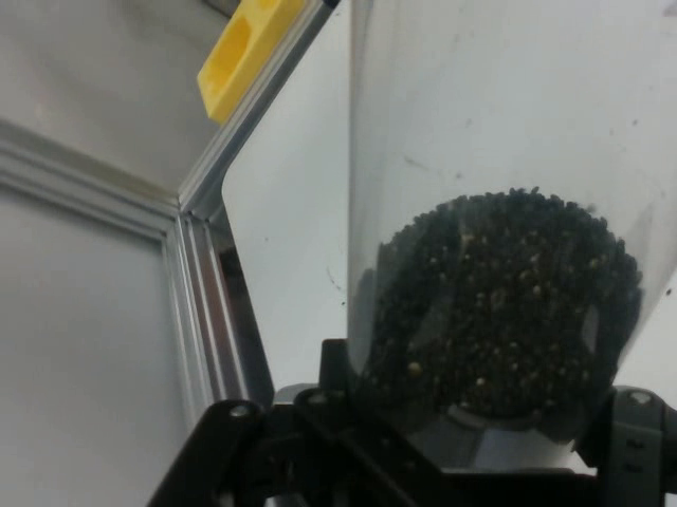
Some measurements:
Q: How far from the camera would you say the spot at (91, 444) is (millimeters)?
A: 646 mm, roughly.
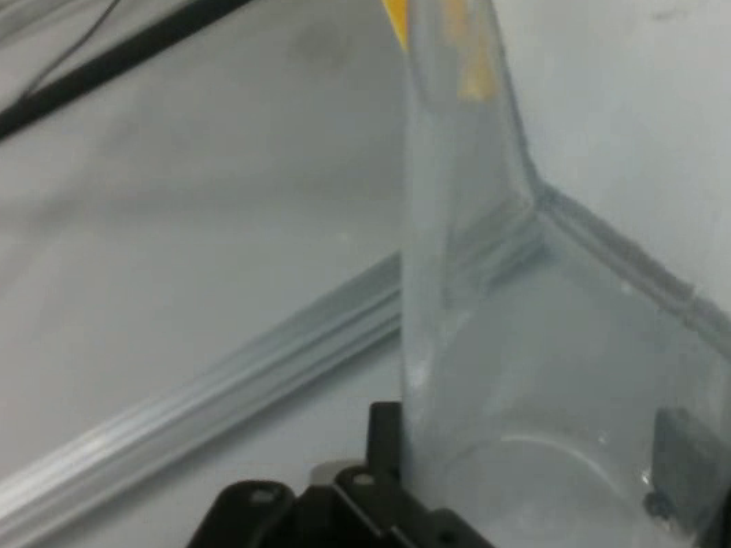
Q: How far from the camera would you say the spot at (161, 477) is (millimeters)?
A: 974 mm, roughly.
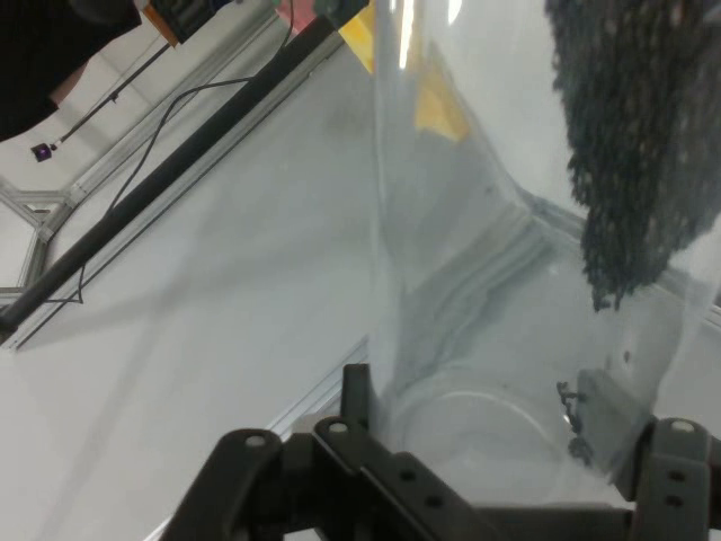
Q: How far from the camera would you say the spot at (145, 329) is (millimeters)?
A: 1735 mm, roughly.
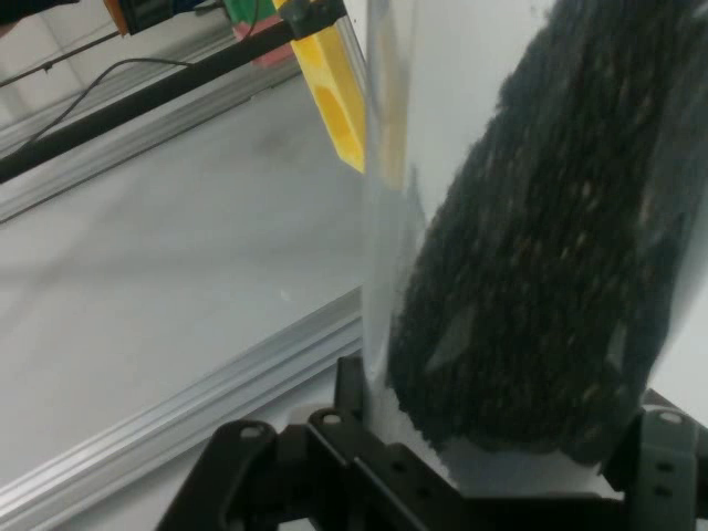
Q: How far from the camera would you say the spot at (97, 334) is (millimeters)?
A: 1329 mm, roughly.
